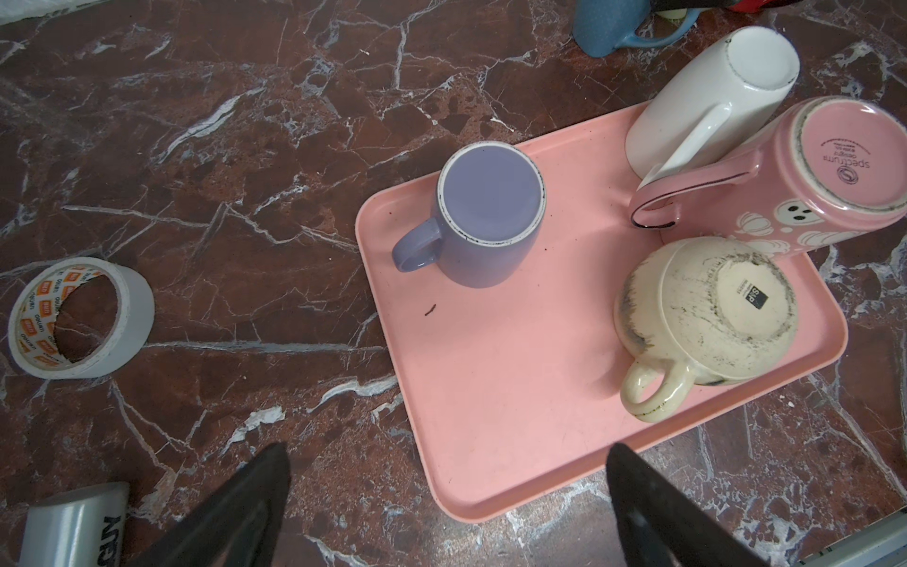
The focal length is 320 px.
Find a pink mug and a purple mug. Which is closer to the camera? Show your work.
Pink mug: pixel (809, 187), depth ≈ 18.7 cm
Purple mug: pixel (490, 216), depth ≈ 21.1 cm
Compare the depths: 18.7 < 21.1
Answer: pink mug
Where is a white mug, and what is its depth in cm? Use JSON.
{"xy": [711, 98], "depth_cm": 23.3}
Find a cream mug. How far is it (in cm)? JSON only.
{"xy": [706, 314], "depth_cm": 19.9}
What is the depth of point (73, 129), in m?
0.32
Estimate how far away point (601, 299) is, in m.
0.29
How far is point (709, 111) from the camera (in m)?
0.24
